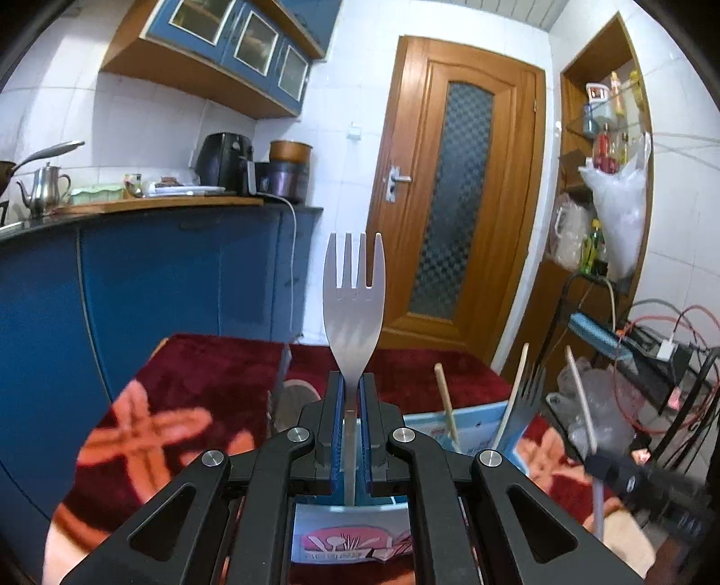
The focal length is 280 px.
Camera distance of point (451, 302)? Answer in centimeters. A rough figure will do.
141
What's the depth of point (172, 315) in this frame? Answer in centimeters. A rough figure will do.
64
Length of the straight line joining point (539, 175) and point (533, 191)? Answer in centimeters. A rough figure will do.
11
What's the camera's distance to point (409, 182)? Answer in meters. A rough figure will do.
1.23
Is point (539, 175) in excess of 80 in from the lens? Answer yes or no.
No.
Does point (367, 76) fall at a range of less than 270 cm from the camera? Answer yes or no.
Yes.
